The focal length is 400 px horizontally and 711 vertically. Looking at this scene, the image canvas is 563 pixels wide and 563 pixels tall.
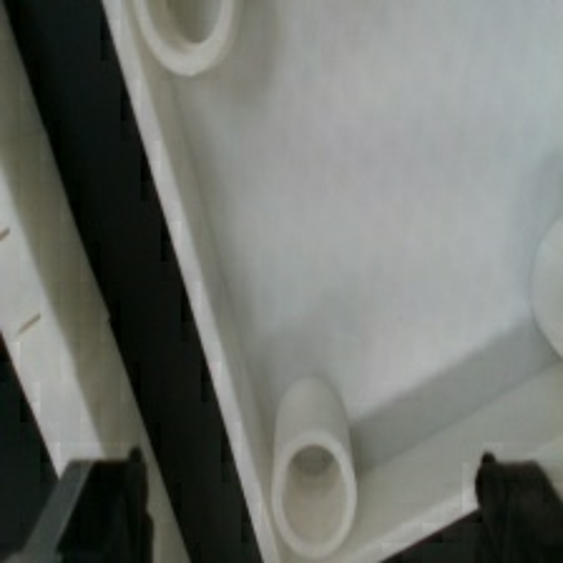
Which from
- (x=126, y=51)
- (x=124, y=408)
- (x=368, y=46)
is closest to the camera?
(x=126, y=51)

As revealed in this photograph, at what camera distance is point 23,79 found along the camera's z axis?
15.4 centimetres

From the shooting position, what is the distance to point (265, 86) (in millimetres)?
153

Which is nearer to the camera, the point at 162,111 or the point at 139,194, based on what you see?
the point at 162,111

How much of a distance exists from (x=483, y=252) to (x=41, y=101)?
0.180m

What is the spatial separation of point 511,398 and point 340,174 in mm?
91

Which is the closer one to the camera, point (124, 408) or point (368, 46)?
point (368, 46)

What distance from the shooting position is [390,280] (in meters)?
0.166

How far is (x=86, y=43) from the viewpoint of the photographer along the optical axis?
152 mm

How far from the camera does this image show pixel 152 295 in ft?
0.557

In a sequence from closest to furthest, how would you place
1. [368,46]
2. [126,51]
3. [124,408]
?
1. [126,51]
2. [368,46]
3. [124,408]

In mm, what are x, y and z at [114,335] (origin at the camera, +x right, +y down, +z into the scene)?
(-75, 14, 174)

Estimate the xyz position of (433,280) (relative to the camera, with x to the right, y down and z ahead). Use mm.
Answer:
(61, 1, 165)

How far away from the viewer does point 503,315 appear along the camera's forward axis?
16.7cm

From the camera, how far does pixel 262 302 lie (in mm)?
169

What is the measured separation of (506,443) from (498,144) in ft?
0.217

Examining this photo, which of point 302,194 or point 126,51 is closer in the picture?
point 126,51

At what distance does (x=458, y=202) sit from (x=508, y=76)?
0.031 meters

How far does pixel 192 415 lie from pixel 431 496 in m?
0.103

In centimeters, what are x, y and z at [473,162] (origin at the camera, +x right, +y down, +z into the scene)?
(7.4, -2.5, 15.6)

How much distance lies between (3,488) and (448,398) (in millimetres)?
208

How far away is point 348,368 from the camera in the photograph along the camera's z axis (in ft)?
0.569

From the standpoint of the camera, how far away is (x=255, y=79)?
0.153 m
